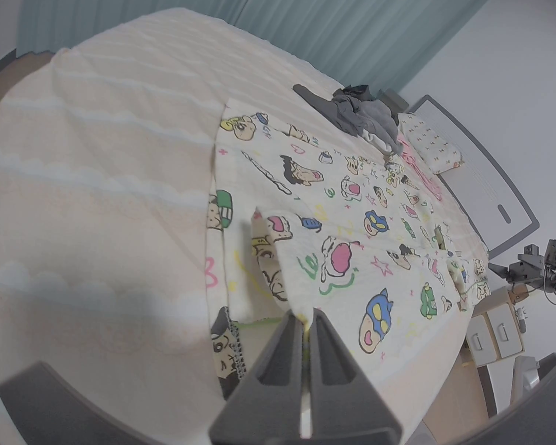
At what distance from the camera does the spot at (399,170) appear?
0.418 m or so.
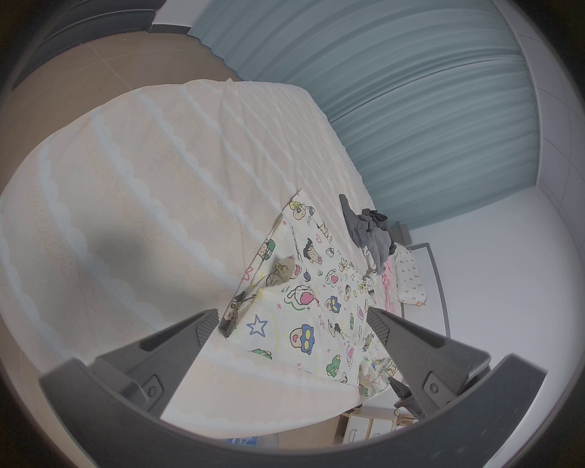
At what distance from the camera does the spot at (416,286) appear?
1.229 m or so.
